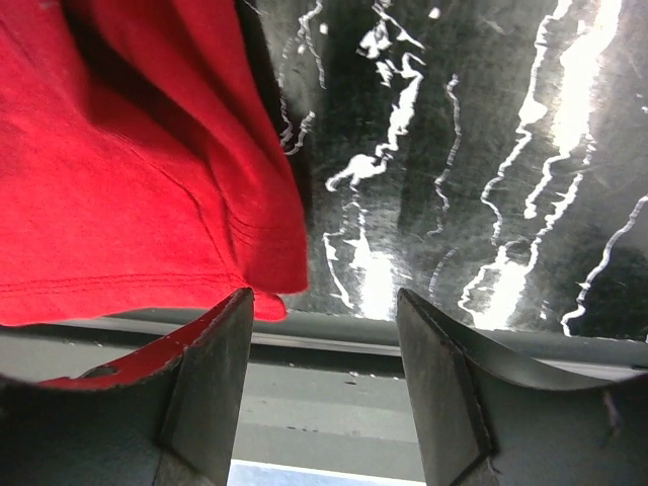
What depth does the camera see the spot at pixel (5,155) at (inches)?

The depth is 5.8in.

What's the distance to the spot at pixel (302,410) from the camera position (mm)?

Close to 243mm.

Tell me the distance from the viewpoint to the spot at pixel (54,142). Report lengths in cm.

I'd say 14.2cm.

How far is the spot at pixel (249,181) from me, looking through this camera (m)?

Roughly 0.125m.

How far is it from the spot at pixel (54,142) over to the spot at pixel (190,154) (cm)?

5.9cm

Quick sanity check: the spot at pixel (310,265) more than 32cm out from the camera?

no

